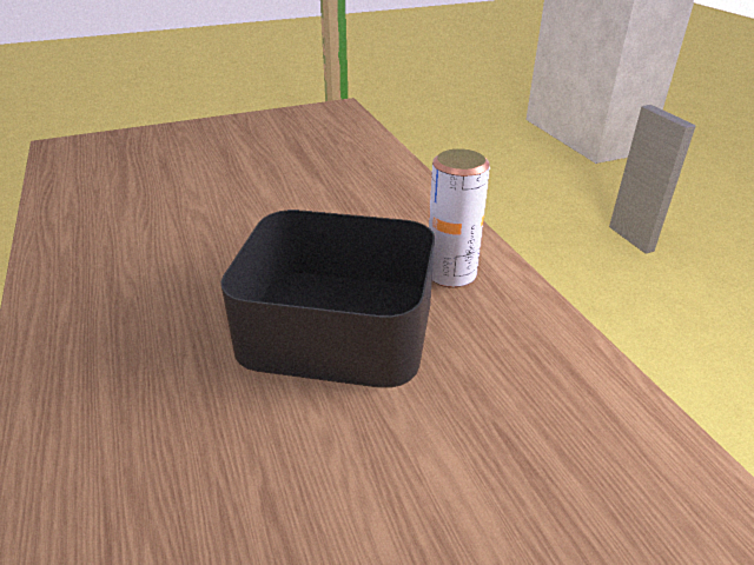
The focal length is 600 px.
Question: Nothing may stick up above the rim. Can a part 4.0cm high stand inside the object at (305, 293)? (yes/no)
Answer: Yes

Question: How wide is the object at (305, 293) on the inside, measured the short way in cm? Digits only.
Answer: 14.6

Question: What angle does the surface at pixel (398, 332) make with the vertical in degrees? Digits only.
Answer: 0

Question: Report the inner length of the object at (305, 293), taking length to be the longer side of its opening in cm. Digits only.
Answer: 16.7

